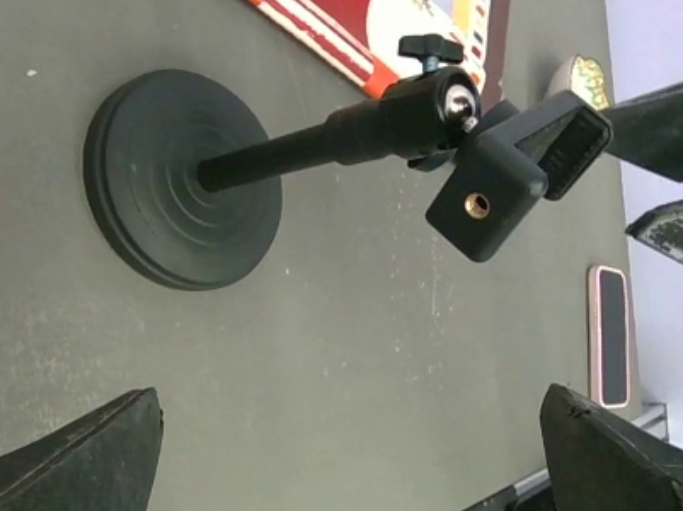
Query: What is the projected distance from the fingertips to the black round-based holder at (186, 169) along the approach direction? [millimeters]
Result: 188 millimeters
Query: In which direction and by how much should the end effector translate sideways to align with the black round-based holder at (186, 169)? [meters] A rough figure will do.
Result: left: 0.08 meters
